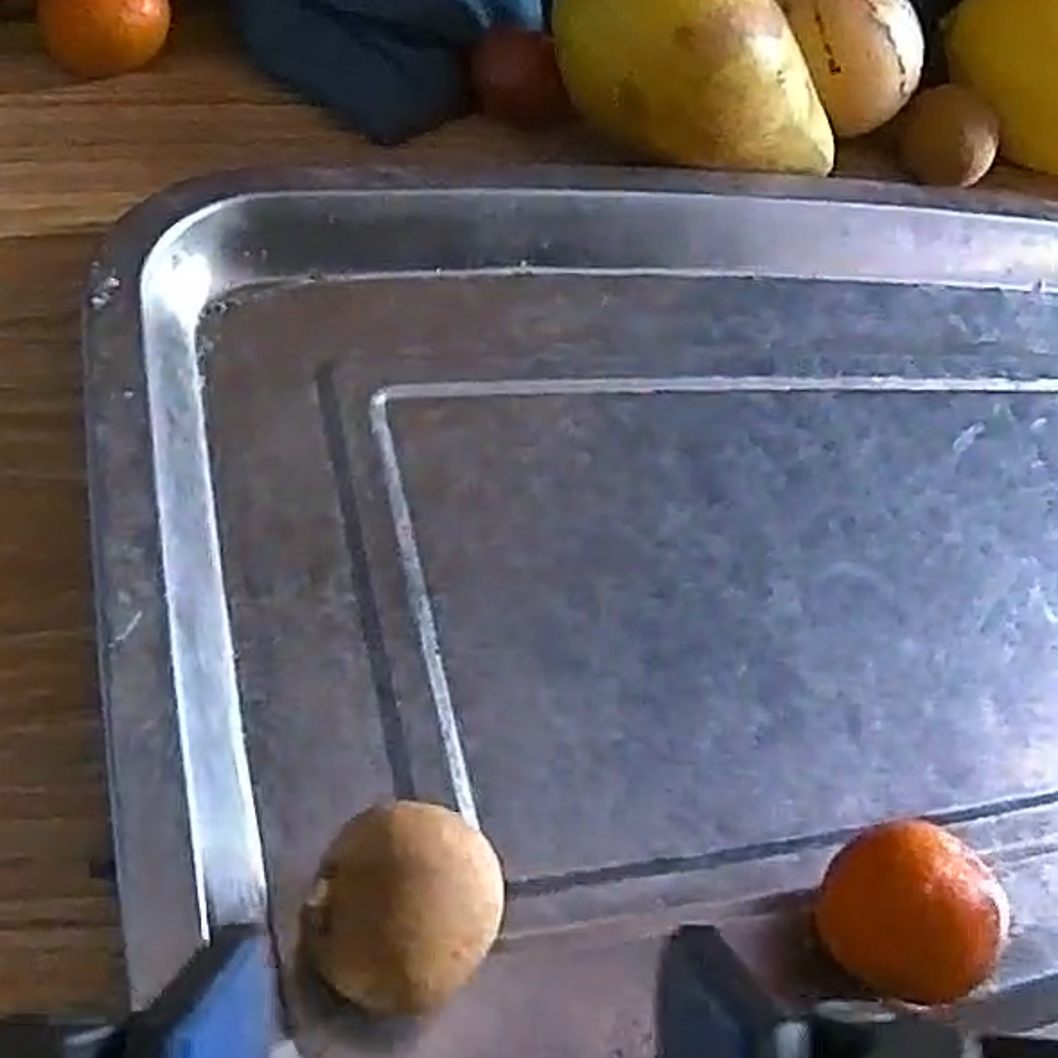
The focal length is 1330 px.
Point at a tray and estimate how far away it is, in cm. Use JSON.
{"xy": [676, 527], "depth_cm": 24.4}
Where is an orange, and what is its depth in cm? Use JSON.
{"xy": [915, 915], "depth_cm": 18.0}
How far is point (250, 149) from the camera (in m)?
0.291
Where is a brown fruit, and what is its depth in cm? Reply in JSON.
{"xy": [406, 899], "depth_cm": 17.3}
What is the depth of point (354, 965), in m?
0.178
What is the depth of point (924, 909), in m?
0.180
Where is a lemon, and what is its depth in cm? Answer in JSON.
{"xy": [1055, 56], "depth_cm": 30.4}
